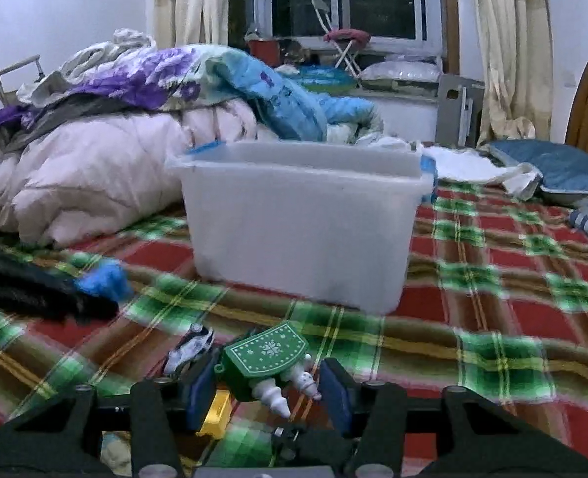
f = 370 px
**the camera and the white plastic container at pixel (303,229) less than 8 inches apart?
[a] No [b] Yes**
a

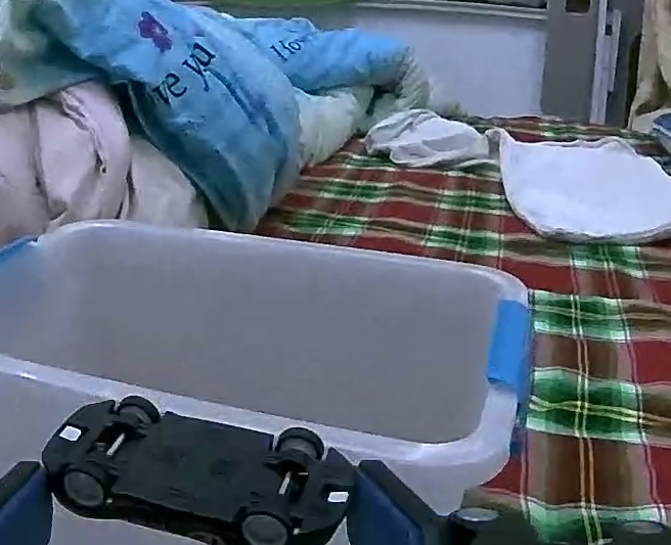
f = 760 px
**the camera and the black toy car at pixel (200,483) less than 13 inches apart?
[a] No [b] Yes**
b

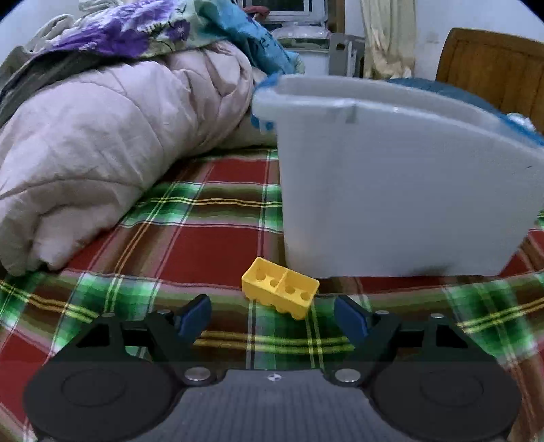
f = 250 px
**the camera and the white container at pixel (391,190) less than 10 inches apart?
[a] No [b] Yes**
b

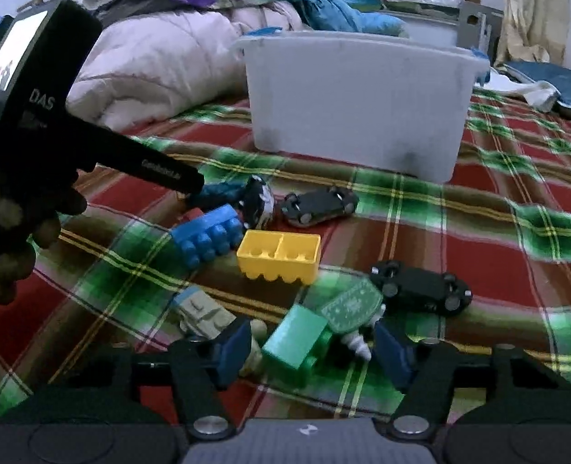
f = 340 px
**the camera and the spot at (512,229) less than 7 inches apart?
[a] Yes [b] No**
b

